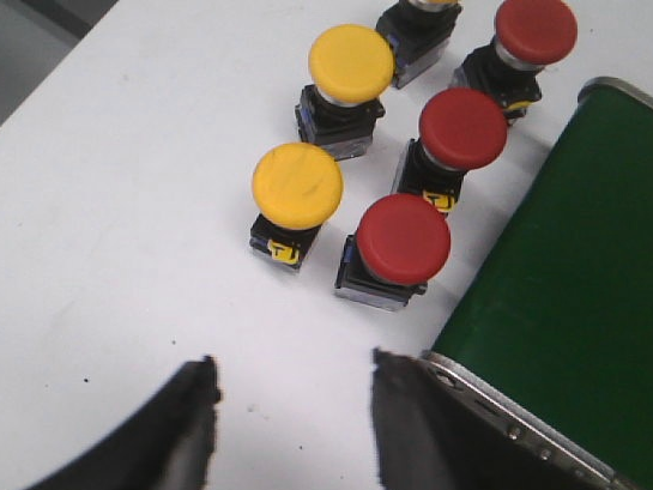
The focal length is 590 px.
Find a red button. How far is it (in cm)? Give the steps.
Location: (403, 234)
Endpoints: (370, 207), (435, 272)
Span in pixels = sqrt((435 - 370)^2 + (272 - 207)^2) = 92 px
True span ≈ 3.7 cm
Distance from the camera = focal length * true span / span in pixels = 590 * 3.7 / 92 = 23.7 cm
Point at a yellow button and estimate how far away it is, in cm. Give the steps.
Location: (296, 179)
Endpoints: (253, 186), (342, 186)
Span in pixels = 342 - 253 = 89 px
True span ≈ 3.7 cm
Distance from the camera = focal length * true span / span in pixels = 590 * 3.7 / 89 = 24.5 cm
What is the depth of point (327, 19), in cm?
35.3
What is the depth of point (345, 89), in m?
0.26
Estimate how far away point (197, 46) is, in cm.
34.3
